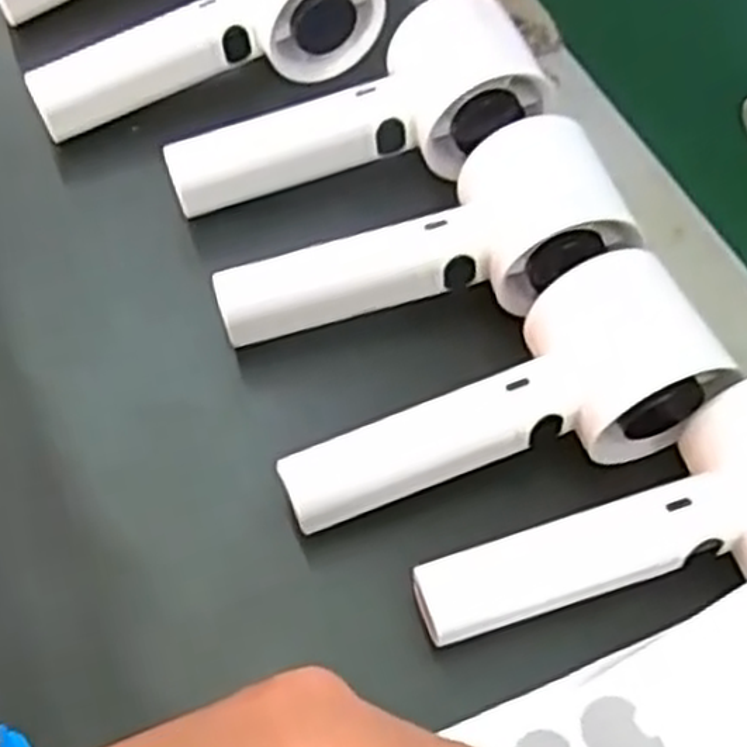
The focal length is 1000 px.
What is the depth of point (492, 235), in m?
0.356
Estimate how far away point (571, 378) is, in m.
0.324
